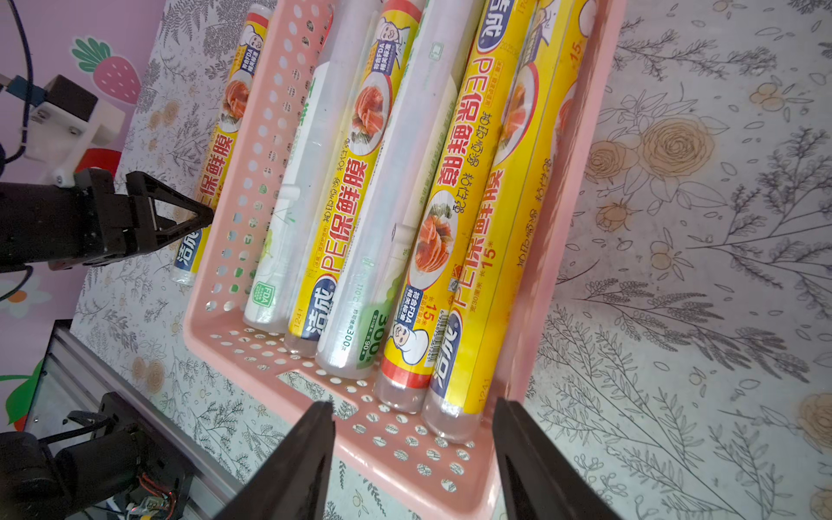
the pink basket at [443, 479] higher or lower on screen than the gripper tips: Lower.
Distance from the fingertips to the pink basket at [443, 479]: 9.5 cm.
